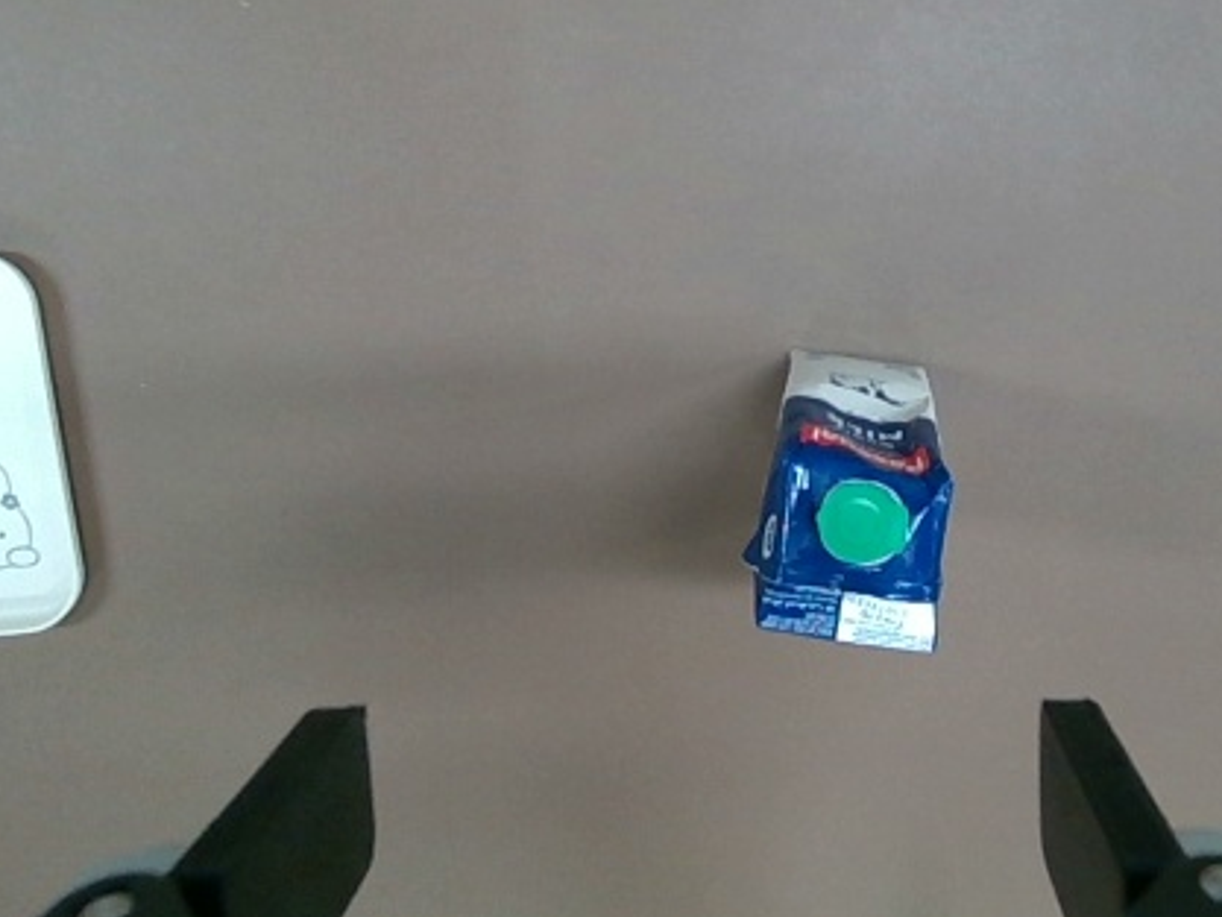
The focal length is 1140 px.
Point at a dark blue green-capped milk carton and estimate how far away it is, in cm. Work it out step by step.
Location: (854, 534)
Edges: (765, 489), (948, 512)
Apparent span = √((948 - 765)² + (512 - 489)²) = 184 px
True span ≈ 7.3 cm
Depth = focal length · true span / apparent span = 1140 · 7.3 / 184 = 45.2 cm
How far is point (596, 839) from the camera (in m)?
0.672
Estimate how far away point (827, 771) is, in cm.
66.5
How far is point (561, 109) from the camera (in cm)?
61.9
